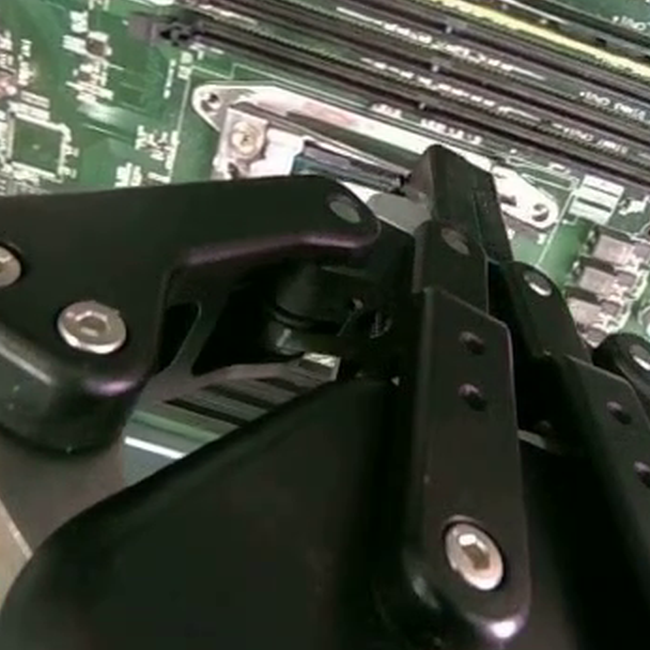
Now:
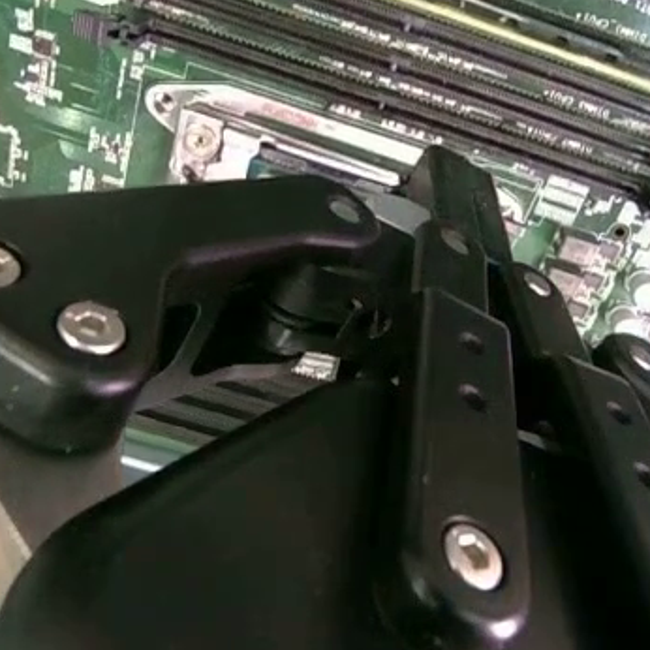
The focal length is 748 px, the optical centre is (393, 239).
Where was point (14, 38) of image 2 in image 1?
[67, 39]
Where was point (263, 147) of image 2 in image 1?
[306, 145]
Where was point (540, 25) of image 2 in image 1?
[579, 27]
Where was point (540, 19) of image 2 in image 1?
[578, 22]
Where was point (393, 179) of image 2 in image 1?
hidden
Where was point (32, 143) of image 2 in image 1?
[83, 141]
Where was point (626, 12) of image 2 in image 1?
out of view
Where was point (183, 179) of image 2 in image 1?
[227, 176]
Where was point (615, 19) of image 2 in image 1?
out of view
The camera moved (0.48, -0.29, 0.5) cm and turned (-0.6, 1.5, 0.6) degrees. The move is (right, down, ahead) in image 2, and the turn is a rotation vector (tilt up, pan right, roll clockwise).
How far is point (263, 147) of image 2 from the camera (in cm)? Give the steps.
In image 1: (306, 145)
Lens distortion: small
Corrected for the turn = (306, 145) rotated by (0.6, -1.5, -0.6) degrees = (285, 138)
Disparity in x = 285 - 263 = 22 px
Pixels from centre = 285 - 393 = -108 px
Depth = (focal length * move right - pixels from centre * move ahead) / disparity = (748 * 0.48 - (-108) * 0.5) / 22 = (359.04 - (-54)) / 22 = 413.04 / 22 = 18.8 cm
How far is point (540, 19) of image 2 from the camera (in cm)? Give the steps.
In image 1: (578, 22)
Lens distortion: small
Corrected for the turn = (578, 22) rotated by (0.6, -1.5, -0.6) degrees = (556, 13)
Disparity in x = 556 - 540 = 16 px
Pixels from centre = 556 - 393 = 163 px
Depth = (focal length * move right - pixels from centre * move ahead) / disparity = (748 * 0.48 - 163 * 0.5) / 16 = (359.04 - 81.5) / 16 = 277.54 / 16 = 17.3 cm
